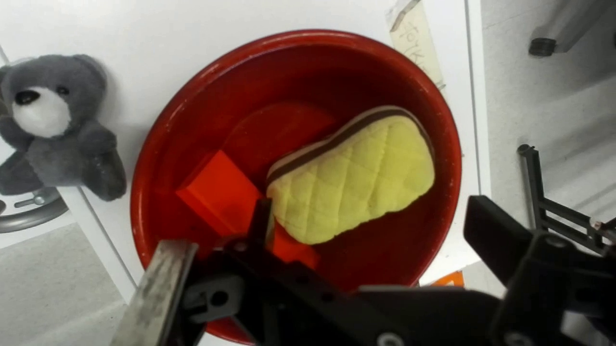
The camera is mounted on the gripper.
**Question:** The orange block @ (x=224, y=191) — depth? [cm] Roughly is fine. Tell me briefly.
**Answer:** The orange block @ (x=224, y=191) sits about 18 centimetres away.

**Question:** Estimate the distance that separates the red bowl @ (x=288, y=120) and the yellow plushy @ (x=353, y=178). [cm] Roughly is fine. Tell me briefly.
**Answer:** Around 6 centimetres, point to point.

**Question:** Which one is more in the foreground, the surface at (x=237, y=51) or the yellow plushy @ (x=353, y=178)? Tell me briefly.
**Answer:** The closer one is the surface at (x=237, y=51).

**Question:** Measure how much further back the surface at (x=71, y=220) is relative to the red bowl @ (x=288, y=120). [cm] Roughly is fine. Tell me briefly.
**Answer:** My estimate is 33 centimetres.

**Question:** What is the depth value of the surface at (x=257, y=83)? [cm] Roughly is fine. Tell me briefly.
**Answer:** It's 17 centimetres away.

**Question:** Compare the depth of the surface at (x=71, y=46) and the grey toy bear @ (x=62, y=125). Which is farther? Tell me briefly.
**Answer:** Probably the surface at (x=71, y=46).

